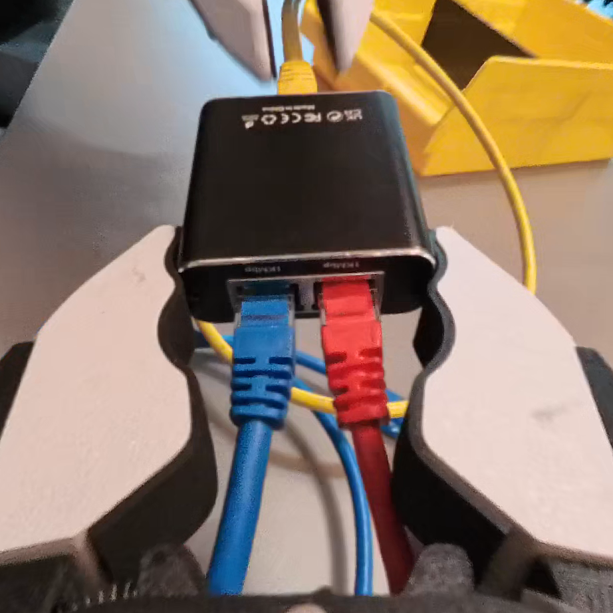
Prompt: Give an estimate of the distance between the surface at (262, 179) and the surface at (108, 229).
Options: 28.8 cm | 19.6 cm | 42.3 cm | 62.0 cm
Response: 19.6 cm

Prompt: For the surface at (88, 163) and the surface at (262, 179), how much farther from the camera is the first?
Options: 13.4 cm | 20.1 cm
Response: 20.1 cm

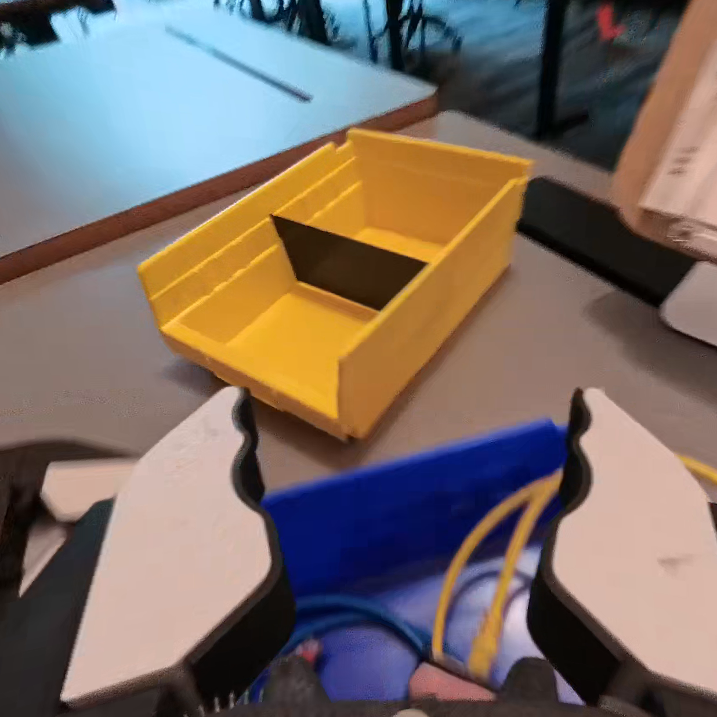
Prompt: Give an estimate of the distance between the surface at (456, 491) and the surface at (437, 709).
Options: 35.3 cm | 20.6 cm
Response: 20.6 cm

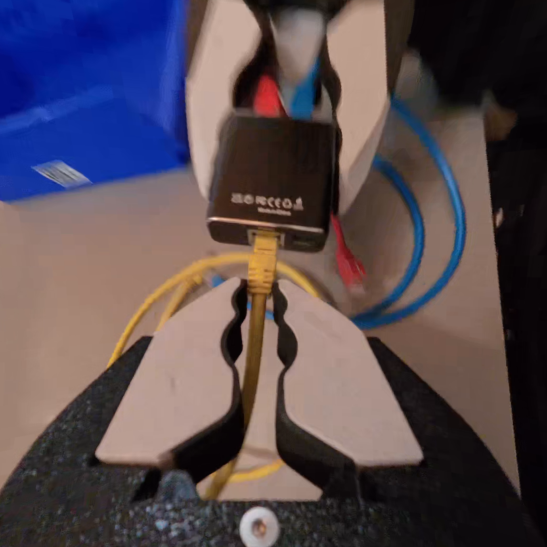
Prompt: Give an estimate of the distance between the surface at (437, 504) and the surface at (99, 49).
Options: 36.5 cm | 81.7 cm | 122.2 cm | 54.6 cm
Response: 54.6 cm

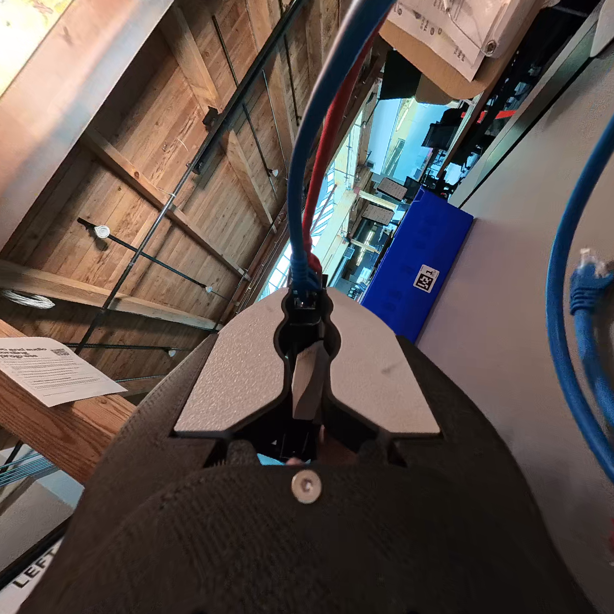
Prompt: Give an estimate of the distance between the surface at (164, 374) and the surface at (403, 290).
Options: 119.8 cm | 535.8 cm | 253.4 cm | 1133.2 cm
Response: 535.8 cm

